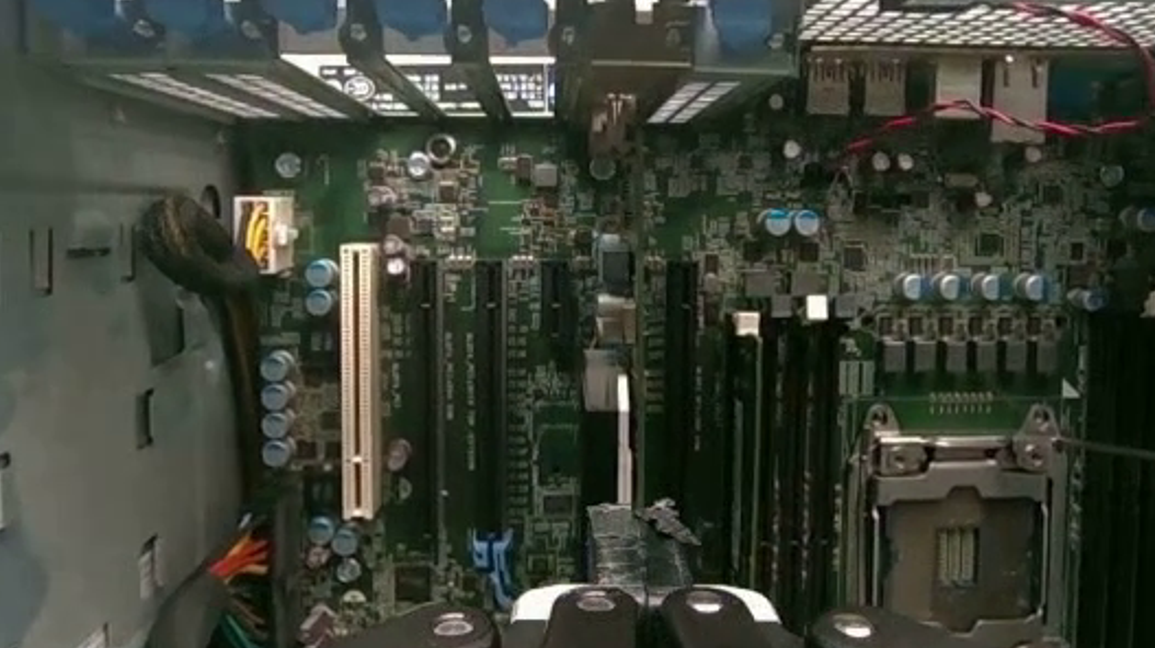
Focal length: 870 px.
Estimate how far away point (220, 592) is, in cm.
23.0
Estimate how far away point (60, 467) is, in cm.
18.1
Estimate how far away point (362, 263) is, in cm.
26.4
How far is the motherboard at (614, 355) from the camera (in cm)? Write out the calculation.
Physical span ~ 27.4 cm
Endpoints: (262, 346), (1088, 368)
Span in pixels = sqrt((1088 - 262)**2 + (368 - 346)**2) = 826 px
Depth = focal length * physical span / span in pixels = 870 * 27.4 / 826 = 28.9 cm
